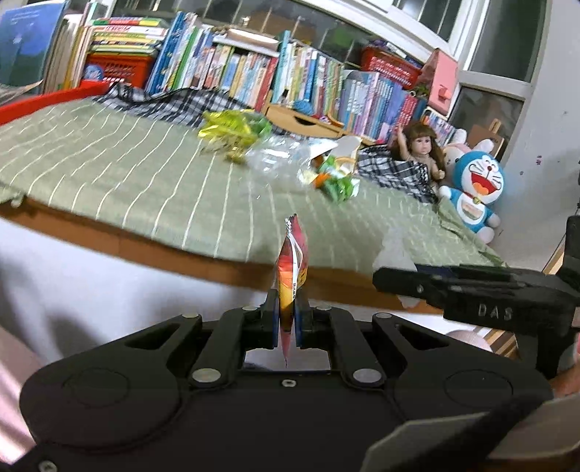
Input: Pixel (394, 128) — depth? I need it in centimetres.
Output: I'd estimate 85.4 centimetres.
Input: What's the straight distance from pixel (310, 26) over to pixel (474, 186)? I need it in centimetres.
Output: Roughly 82.1 centimetres in a straight line.
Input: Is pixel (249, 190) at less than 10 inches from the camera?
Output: no
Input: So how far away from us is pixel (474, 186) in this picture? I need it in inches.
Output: About 24.3 inches from the camera.
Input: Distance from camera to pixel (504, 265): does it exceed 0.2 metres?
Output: yes
